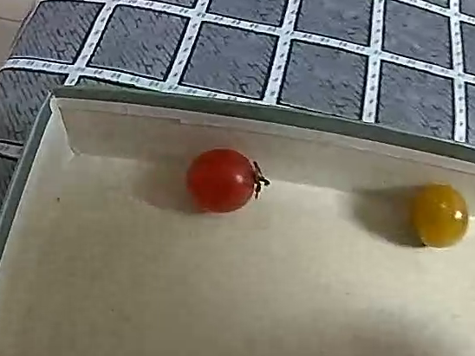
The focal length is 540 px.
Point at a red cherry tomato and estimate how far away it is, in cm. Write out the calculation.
Pixel: (222, 178)
Endpoints: (192, 198), (251, 161)
Apparent span = sqrt((251 - 192)^2 + (198 - 161)^2) = 70 px
Physical span ≈ 2.3 cm
Distance from the camera = focal length * physical span / apparent span = 540 * 2.3 / 70 = 17.7 cm
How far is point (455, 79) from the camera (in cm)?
20.9
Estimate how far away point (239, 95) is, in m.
0.206
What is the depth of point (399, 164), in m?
0.167
